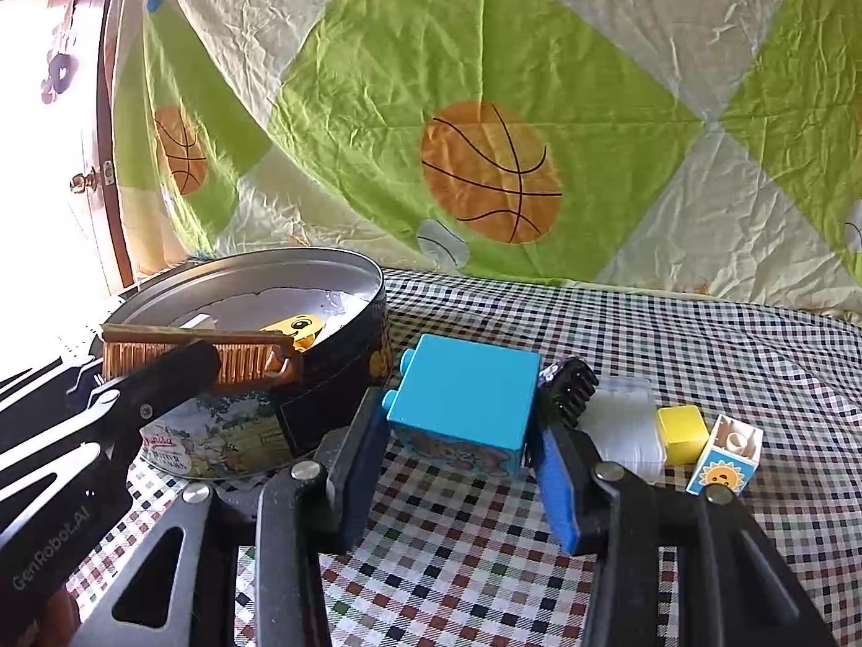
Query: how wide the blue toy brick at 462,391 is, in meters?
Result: About 0.037 meters.
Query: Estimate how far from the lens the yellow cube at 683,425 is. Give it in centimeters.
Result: I'd estimate 19.1 centimeters.
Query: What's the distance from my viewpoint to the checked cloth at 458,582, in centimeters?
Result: About 13.9 centimeters from the camera.
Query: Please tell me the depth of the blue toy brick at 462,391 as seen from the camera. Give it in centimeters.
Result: 10.4 centimeters or so.
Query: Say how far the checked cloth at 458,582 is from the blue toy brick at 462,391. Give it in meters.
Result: My estimate is 0.109 meters.
